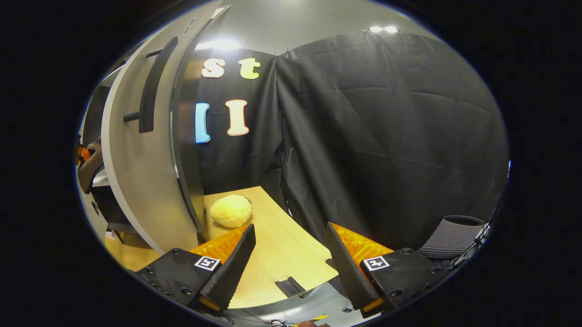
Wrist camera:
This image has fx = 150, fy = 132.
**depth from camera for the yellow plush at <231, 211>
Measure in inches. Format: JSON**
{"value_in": 19.8}

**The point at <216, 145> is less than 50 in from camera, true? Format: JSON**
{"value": true}

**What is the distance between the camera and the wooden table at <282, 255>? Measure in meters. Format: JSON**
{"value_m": 0.414}

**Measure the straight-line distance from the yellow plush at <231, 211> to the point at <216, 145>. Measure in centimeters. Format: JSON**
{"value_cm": 50.5}

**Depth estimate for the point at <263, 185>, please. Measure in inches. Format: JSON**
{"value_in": 41.9}

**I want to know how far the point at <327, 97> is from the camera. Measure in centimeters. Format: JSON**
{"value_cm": 68.2}

